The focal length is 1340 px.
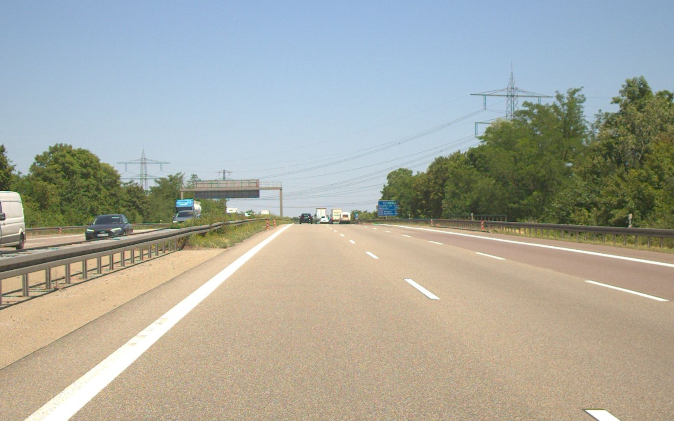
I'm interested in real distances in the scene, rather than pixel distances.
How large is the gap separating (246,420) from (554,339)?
673cm

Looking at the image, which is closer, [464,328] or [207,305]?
[464,328]

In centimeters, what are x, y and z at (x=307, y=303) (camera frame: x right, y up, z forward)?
(-45, -142, 2050)

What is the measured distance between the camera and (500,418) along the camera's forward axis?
9.63 m

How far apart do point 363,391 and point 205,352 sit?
338 cm

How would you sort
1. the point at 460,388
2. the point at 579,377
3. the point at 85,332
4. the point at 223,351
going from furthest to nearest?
1. the point at 85,332
2. the point at 223,351
3. the point at 579,377
4. the point at 460,388

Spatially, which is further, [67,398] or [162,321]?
[162,321]

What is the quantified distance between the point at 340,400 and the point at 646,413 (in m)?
2.34

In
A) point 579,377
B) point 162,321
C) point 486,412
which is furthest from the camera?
point 162,321

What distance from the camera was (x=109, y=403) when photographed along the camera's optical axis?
33.8 feet

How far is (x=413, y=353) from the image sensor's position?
1386 centimetres

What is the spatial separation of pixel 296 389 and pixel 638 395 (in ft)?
9.20

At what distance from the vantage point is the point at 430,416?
9.72 m

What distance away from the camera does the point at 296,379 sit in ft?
38.5

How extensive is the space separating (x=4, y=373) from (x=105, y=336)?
3.32 m

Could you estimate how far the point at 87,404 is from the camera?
1024 cm

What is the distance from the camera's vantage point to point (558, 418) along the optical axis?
31.8 feet

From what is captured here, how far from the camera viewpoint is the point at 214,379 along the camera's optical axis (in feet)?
38.3

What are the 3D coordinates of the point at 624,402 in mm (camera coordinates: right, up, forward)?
(2273, -1512, 10606)

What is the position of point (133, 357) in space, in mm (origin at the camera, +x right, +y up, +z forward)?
(-2023, -1454, 13296)

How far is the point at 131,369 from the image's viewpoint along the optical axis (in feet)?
40.6

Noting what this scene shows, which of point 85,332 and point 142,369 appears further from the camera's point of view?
point 85,332

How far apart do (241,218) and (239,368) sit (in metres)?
61.1
